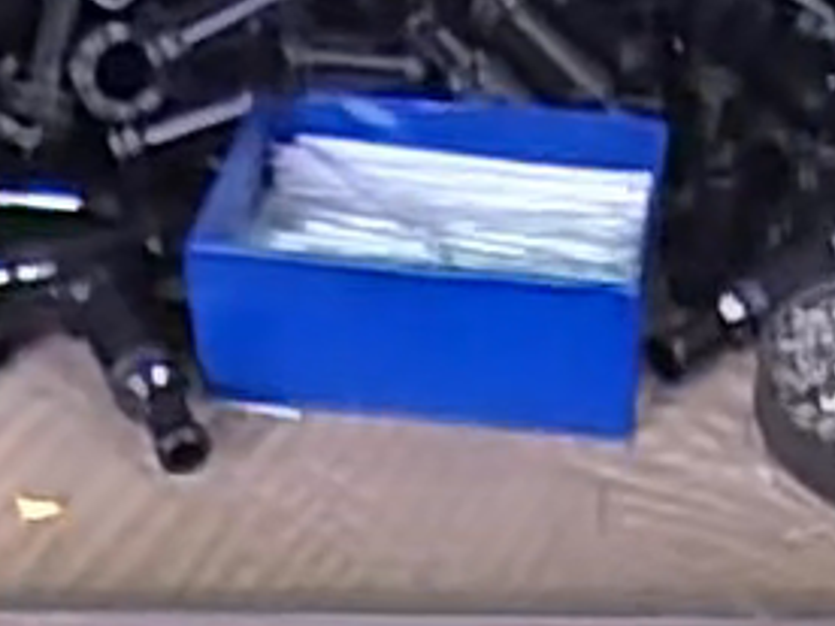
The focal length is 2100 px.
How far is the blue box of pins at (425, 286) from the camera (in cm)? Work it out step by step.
Edges: (183, 265), (646, 265)
True size ≈ 11.8 cm
Size in the image = 646 - 183 = 463 px
Depth = focal length × true size / size in the image = 2100 × 11.8 / 463 = 53.5 cm
